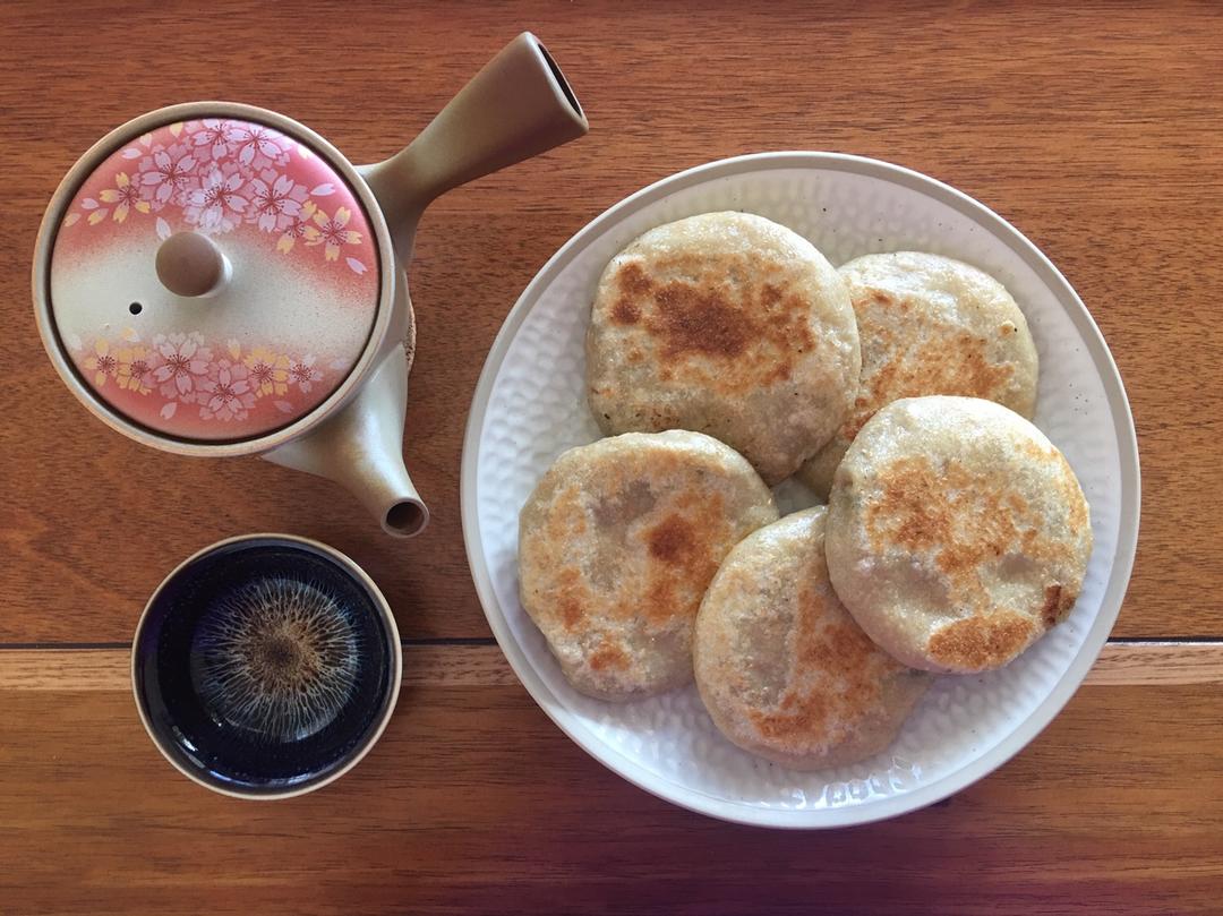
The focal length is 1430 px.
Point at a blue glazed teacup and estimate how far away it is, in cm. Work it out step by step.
Location: (266, 667)
Edge pixels: (142, 720), (388, 610)
Span in the image = √((388 - 142)² + (720 - 610)²) = 269 px
Physical span ≈ 9.1 cm
Distance = focal length · physical span / span in the image = 1430 · 9.1 / 269 = 48.4 cm
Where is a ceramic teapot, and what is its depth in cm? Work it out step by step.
Location: (268, 277)
Edge pixels: (62, 376), (581, 117)
Span in the image = √((581 - 62)² + (376 - 117)²) = 580 px
Physical span ≈ 15.3 cm
Distance = focal length · physical span / span in the image = 1430 · 15.3 / 580 = 37.7 cm
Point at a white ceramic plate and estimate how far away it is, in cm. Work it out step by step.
Location: (561, 422)
Edge pixels: (668, 182), (928, 804)
Span in the image = √((928 - 668)² + (804 - 182)²) = 674 px
Physical span ≈ 21.9 cm
Distance = focal length · physical span / span in the image = 1430 · 21.9 / 674 = 46.5 cm
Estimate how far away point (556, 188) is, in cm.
49.2
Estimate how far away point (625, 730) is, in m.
0.463
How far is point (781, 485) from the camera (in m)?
0.472
